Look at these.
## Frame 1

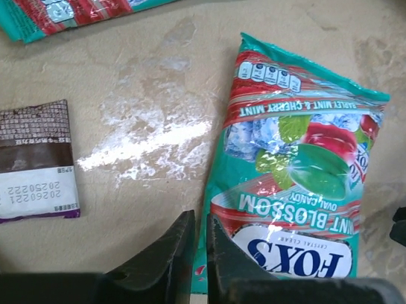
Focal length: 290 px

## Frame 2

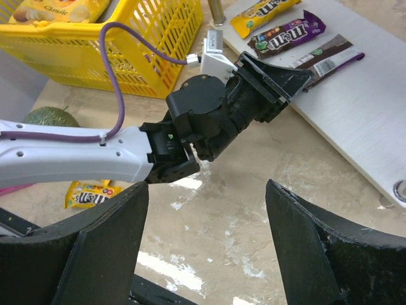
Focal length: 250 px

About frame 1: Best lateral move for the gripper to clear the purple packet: right.
